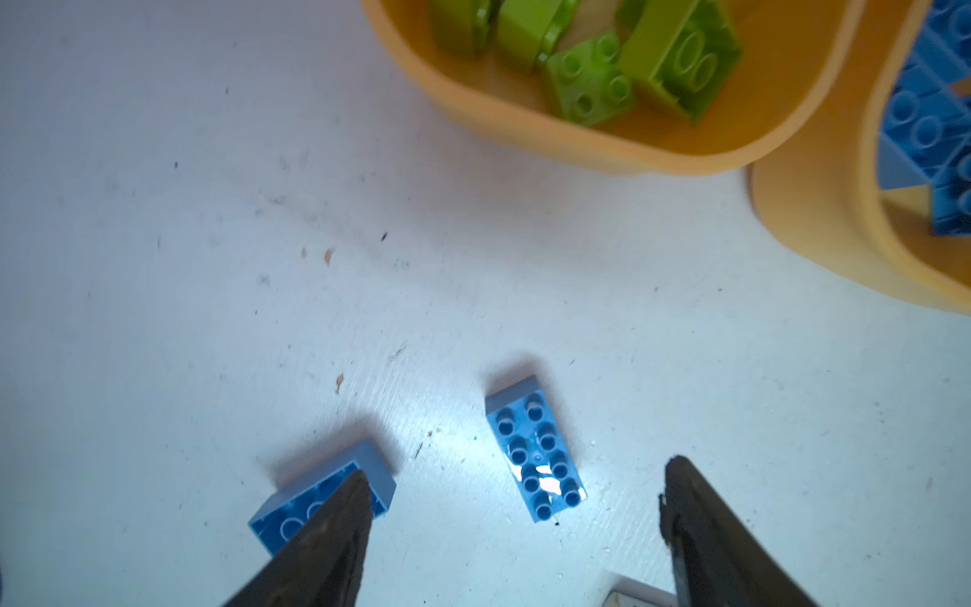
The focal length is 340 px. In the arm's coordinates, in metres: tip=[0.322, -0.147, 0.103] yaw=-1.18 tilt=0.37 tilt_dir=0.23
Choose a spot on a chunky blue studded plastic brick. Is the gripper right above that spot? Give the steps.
Chunky blue studded plastic brick: pixel (521, 418)
Spot straight below the gripper: (474, 377)
Offset right in the picture: about 0.022 m
Offset up in the picture: about -0.015 m
Picture right, in the arm's axes = (cos(yaw), sin(yaw)) = (cos(-1.18), sin(-1.18)) = (0.381, -0.925)
Picture up, in the arm's axes = (-sin(yaw), cos(yaw)) = (0.925, 0.381)
Move = offset right * picture right + offset up * picture up = 0.022 * (0.381, -0.925) + (-0.015) * (0.925, 0.381) = (-0.005, -0.026) m
Target = tip + move = (0.322, -0.147) + (-0.005, -0.026) = (0.317, -0.173) m
Length of the move = sqrt((-0.005)^2 + (-0.026)^2) = 0.026 m
Lined up (within 0.02 m)? 0.026 >= 0.02, so no
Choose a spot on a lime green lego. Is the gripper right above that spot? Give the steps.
Lime green lego: pixel (584, 83)
Spot straight below the gripper: (474, 377)
Offset right in the picture: about 0.047 m
Offset up in the picture: about 0.132 m
Picture right, in the arm's axes = (cos(yaw), sin(yaw)) = (cos(-1.18), sin(-1.18)) = (0.381, -0.925)
Picture up, in the arm's axes = (-sin(yaw), cos(yaw)) = (0.925, 0.381)
Move = offset right * picture right + offset up * picture up = 0.047 * (0.381, -0.925) + 0.132 * (0.925, 0.381) = (0.140, 0.007) m
Target = tip + move = (0.322, -0.147) + (0.140, 0.007) = (0.462, -0.140) m
Length of the move = sqrt(0.140^2 + 0.007^2) = 0.140 m
Lined up (within 0.02 m)? 0.140 >= 0.02, so no
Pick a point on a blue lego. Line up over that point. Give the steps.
Blue lego: pixel (295, 502)
Spot straight below the gripper: (474, 377)
Offset right in the picture: about -0.092 m
Offset up in the picture: about -0.054 m
Picture right, in the arm's axes = (cos(yaw), sin(yaw)) = (cos(-1.18), sin(-1.18)) = (0.381, -0.925)
Picture up, in the arm's axes = (-sin(yaw), cos(yaw)) = (0.925, 0.381)
Move = offset right * picture right + offset up * picture up = -0.092 * (0.381, -0.925) + (-0.054) * (0.925, 0.381) = (-0.085, 0.065) m
Target = tip + move = (0.322, -0.147) + (-0.085, 0.065) = (0.237, -0.082) m
Length of the move = sqrt((-0.085)^2 + 0.065^2) = 0.107 m
Already lined up (within 0.02 m)? 0.107 >= 0.02, so no
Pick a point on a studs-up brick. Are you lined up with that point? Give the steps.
Studs-up brick: pixel (534, 22)
Spot straight below the gripper: (474, 377)
Offset right in the picture: about 0.022 m
Offset up in the picture: about 0.148 m
Picture right, in the arm's axes = (cos(yaw), sin(yaw)) = (cos(-1.18), sin(-1.18)) = (0.381, -0.925)
Picture up, in the arm's axes = (-sin(yaw), cos(yaw)) = (0.925, 0.381)
Move = offset right * picture right + offset up * picture up = 0.022 * (0.381, -0.925) + 0.148 * (0.925, 0.381) = (0.145, 0.036) m
Target = tip + move = (0.322, -0.147) + (0.145, 0.036) = (0.467, -0.111) m
Length of the move = sqrt(0.145^2 + 0.036^2) = 0.149 m
Lined up (within 0.02 m)? 0.149 >= 0.02, so no
